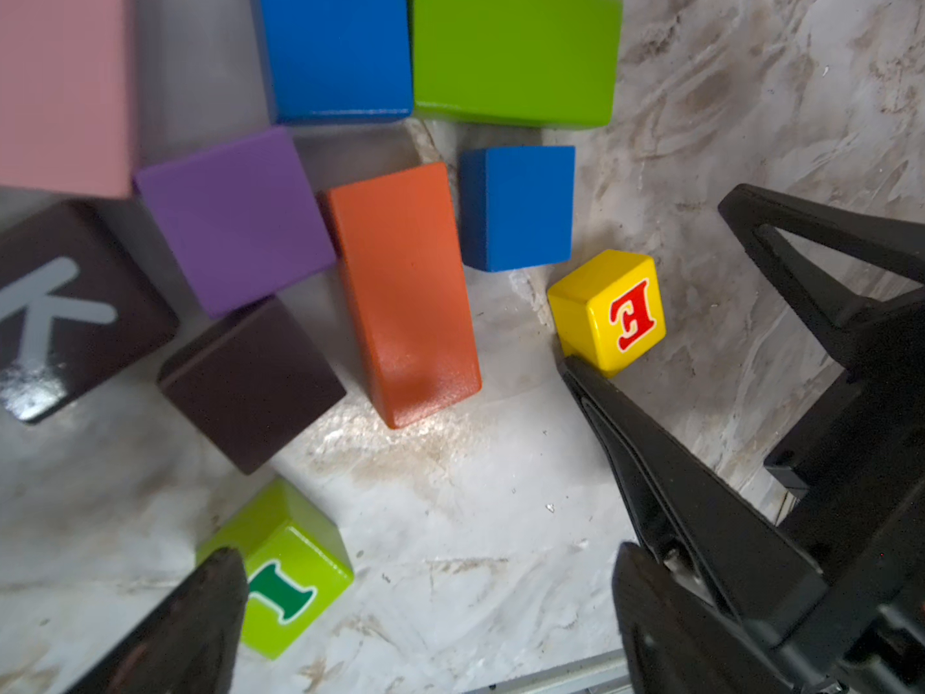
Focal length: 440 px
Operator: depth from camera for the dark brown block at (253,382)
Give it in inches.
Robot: 3.8 inches
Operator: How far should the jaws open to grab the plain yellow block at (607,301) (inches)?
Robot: 1.3 inches
